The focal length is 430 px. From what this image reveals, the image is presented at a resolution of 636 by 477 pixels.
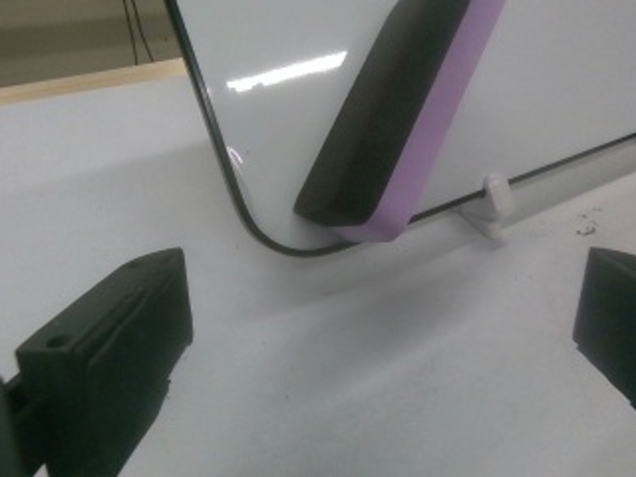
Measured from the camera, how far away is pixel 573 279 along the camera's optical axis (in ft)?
0.679

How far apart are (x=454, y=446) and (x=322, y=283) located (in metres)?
0.090

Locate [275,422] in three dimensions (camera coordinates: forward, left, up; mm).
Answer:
(163, 16, -69)

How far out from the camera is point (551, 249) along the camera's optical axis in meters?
0.221

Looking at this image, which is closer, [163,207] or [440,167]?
[440,167]

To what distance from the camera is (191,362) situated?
18.1 cm

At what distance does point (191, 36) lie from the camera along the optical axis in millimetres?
168

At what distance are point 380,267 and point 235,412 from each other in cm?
9.6

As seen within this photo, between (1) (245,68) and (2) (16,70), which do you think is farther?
(2) (16,70)

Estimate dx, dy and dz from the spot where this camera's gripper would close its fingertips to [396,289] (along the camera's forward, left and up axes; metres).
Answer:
(0.093, -0.023, -0.017)

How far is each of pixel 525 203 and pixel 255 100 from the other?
0.551 ft

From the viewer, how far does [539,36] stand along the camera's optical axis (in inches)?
8.82

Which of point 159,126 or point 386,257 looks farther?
point 159,126

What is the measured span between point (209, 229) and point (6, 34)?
124.2 cm

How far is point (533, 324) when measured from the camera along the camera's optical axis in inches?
7.44

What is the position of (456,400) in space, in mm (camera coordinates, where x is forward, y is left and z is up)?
(166, -54, -63)

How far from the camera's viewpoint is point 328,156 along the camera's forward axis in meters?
0.176

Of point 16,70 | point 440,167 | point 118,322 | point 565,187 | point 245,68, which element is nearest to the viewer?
point 118,322

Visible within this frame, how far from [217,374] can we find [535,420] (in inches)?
4.94

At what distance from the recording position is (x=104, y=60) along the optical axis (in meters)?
1.225

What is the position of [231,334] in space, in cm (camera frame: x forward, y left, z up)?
(19.0, 3.8, -4.2)

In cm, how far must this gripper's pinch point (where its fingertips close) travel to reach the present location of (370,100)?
8.1

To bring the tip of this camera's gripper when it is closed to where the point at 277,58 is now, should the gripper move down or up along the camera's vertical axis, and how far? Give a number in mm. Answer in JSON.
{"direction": "up", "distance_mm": 82}

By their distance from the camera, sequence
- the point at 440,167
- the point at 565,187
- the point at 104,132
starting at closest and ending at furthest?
the point at 440,167 → the point at 565,187 → the point at 104,132

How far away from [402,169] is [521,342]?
0.098 m

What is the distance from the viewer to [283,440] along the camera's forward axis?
0.158 meters

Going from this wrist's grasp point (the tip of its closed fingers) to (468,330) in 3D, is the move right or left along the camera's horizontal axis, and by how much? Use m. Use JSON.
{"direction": "right", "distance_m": 0.052}
